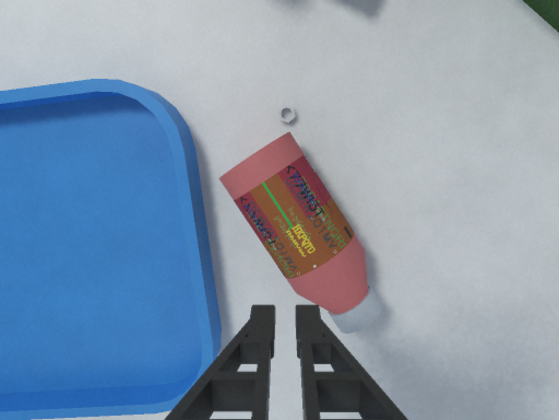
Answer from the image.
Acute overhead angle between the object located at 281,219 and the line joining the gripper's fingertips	57°
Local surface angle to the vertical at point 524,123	90°
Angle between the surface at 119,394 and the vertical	0°
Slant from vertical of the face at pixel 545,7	0°
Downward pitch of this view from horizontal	79°
